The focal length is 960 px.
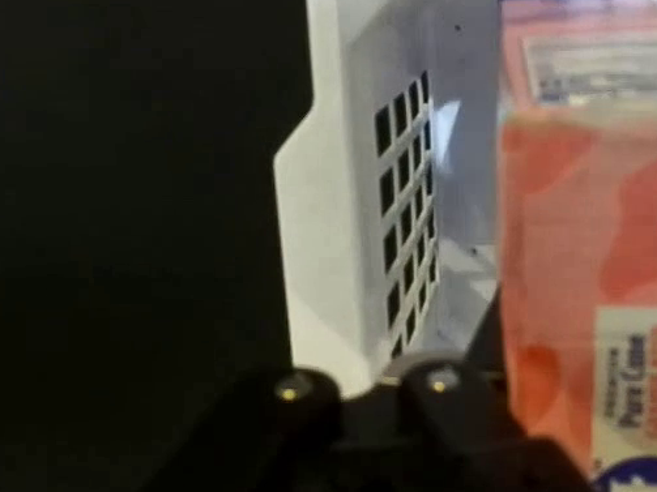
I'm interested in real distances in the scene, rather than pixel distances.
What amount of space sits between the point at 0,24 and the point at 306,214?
162 millimetres

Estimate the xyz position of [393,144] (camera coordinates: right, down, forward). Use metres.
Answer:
(0.016, -0.025, 0.232)

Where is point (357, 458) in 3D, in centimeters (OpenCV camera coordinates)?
(0.4, 2.6, 11.6)

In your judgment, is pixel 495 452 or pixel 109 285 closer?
pixel 495 452

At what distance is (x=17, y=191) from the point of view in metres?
0.332

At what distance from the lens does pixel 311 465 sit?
4.45 inches

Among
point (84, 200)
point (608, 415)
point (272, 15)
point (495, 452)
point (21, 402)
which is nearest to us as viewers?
point (495, 452)

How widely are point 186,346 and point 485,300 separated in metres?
0.105

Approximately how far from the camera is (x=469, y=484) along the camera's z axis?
0.325ft

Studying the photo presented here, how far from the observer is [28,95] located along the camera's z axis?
1.055 ft

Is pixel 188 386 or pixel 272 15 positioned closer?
pixel 272 15

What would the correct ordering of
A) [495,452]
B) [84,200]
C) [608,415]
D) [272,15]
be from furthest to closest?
[84,200] → [272,15] → [608,415] → [495,452]

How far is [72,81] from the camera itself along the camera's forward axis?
1.044 ft

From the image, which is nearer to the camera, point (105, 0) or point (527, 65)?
point (527, 65)

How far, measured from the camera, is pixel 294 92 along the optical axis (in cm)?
30.8

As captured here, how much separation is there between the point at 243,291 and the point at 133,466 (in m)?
0.081

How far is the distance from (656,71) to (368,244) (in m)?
0.086

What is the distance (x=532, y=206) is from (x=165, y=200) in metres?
0.221

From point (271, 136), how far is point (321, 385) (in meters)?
0.200

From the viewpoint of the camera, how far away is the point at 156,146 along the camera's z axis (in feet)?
1.052

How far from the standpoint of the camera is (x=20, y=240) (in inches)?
13.29

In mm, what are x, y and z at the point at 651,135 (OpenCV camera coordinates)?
(39, -14, 114)

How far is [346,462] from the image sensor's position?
11.5 cm
